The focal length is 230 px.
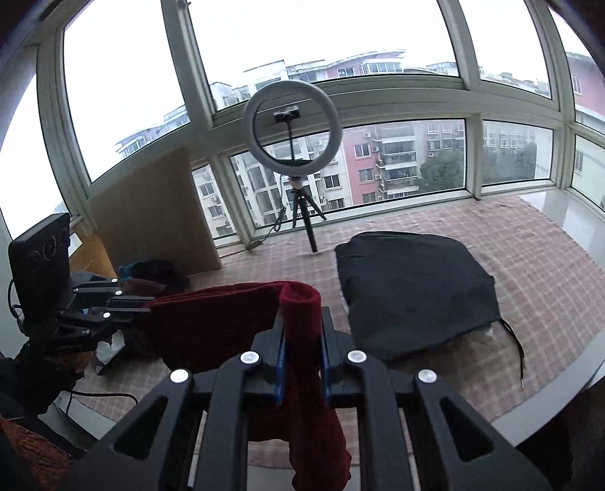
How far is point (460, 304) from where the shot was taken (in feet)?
0.94

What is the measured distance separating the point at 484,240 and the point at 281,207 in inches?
26.65

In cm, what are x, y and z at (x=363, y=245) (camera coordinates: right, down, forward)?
(12.4, -1.2, 45.8)

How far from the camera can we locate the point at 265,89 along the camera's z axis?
16.82 inches

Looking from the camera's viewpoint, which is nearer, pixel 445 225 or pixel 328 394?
pixel 328 394

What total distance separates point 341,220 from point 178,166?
569 millimetres

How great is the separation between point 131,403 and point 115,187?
72.3 cm

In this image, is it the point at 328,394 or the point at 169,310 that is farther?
the point at 169,310

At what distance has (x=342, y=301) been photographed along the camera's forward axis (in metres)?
0.50

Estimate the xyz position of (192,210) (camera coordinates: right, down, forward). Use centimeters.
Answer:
(-34.3, -12.8, 65.9)

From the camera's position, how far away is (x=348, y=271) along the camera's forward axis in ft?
1.38

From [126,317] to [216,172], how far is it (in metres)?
0.62

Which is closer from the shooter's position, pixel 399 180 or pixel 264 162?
pixel 264 162

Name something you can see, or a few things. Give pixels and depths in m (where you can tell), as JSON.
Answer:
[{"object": "ring light", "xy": [291, 138]}, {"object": "folded black garment", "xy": [412, 287], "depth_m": 0.349}, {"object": "checked mat", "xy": [416, 223], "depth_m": 0.669}]

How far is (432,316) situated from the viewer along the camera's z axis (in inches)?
11.69

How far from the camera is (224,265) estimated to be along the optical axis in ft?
2.43

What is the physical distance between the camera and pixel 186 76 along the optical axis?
464mm

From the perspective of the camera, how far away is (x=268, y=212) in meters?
0.82
